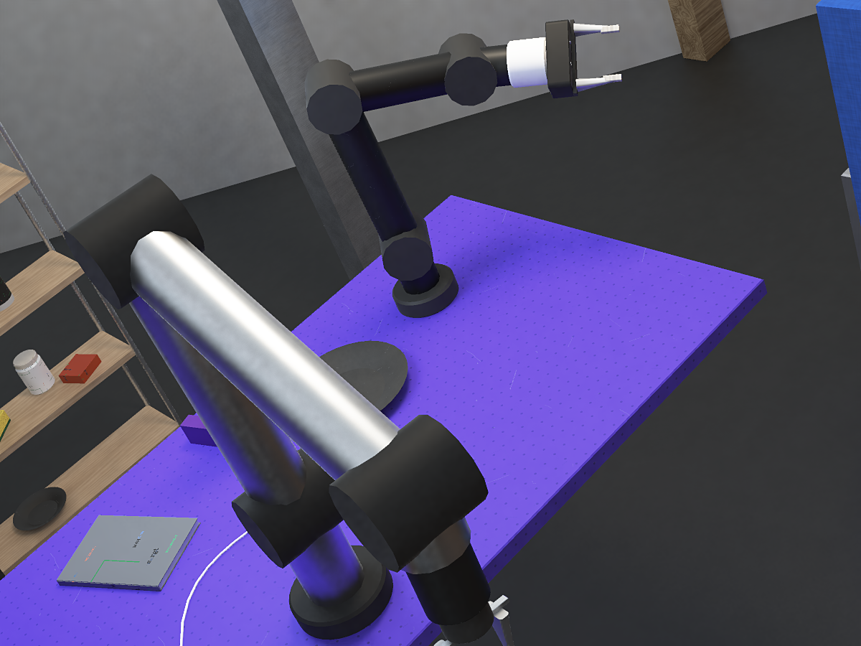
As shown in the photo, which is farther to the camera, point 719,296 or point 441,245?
point 441,245

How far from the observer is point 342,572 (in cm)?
184.6

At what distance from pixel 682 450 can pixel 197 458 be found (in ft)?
4.171

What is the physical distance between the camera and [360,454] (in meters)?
1.379

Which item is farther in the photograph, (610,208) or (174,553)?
(610,208)

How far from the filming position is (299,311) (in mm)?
4117

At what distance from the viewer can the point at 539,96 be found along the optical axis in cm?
461.6

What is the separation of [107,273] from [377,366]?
0.812 m

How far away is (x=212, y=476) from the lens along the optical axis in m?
2.231

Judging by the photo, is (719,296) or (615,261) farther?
(615,261)

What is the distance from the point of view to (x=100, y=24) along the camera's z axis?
452.7cm

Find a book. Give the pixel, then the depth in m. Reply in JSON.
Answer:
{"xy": [129, 553], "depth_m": 2.135}

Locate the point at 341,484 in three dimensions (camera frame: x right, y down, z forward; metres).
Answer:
(-0.085, 0.154, 1.354)

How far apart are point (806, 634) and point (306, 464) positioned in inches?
50.67

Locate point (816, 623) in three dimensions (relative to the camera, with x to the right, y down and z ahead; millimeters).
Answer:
(725, 563, 2669)

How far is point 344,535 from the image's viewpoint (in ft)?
6.102

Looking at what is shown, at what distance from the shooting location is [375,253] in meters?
3.732

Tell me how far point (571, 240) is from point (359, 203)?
1.339 metres
